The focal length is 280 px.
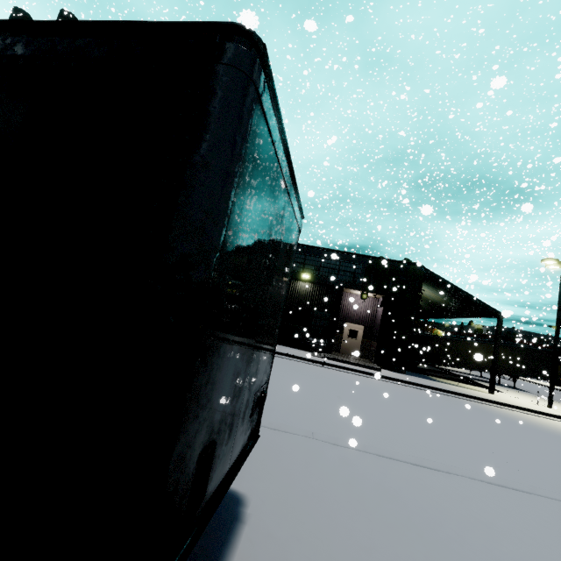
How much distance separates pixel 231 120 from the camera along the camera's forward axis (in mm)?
1358

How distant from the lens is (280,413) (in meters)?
7.59

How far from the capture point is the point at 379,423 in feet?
27.9

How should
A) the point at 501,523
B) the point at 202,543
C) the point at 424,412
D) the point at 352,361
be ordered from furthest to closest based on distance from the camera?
the point at 352,361, the point at 424,412, the point at 501,523, the point at 202,543

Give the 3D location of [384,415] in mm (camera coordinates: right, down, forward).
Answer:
(3492, 4553, 9430)

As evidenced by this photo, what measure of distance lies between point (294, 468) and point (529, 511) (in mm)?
4067

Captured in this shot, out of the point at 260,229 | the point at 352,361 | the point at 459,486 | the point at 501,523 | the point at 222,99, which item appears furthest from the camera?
the point at 352,361

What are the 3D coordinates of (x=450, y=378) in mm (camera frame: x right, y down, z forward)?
(17470, 10067, 28891)

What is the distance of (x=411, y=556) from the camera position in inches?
125

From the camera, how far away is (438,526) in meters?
3.81

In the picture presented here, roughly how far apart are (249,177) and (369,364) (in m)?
19.7

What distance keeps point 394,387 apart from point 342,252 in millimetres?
10107

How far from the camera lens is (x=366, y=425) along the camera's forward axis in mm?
8102

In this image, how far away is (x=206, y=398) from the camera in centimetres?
160

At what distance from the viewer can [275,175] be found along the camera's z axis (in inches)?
84.5

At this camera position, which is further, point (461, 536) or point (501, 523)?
point (501, 523)

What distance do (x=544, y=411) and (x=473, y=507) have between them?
17084 millimetres

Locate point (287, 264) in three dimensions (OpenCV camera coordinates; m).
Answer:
(0.09, -0.19, 3.37)

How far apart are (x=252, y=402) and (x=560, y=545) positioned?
5.06m

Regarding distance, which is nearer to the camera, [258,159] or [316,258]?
[258,159]

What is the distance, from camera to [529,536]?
4.03 metres

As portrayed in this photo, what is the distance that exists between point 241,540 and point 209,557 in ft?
1.28

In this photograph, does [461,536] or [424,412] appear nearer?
[461,536]
